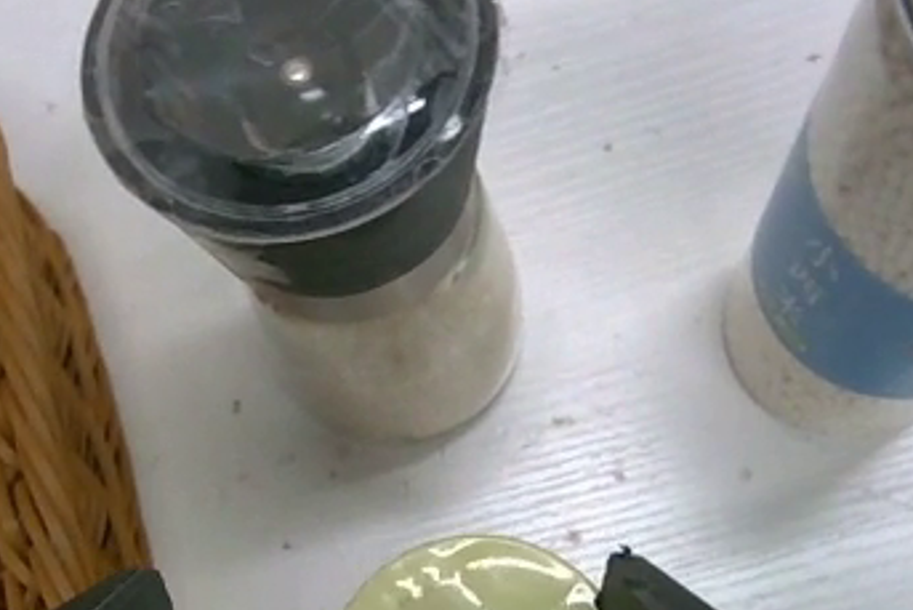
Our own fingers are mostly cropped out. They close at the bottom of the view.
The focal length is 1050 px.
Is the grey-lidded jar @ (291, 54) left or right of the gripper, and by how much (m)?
left 0.013 metres

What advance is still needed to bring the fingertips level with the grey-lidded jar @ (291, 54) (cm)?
6.1 centimetres

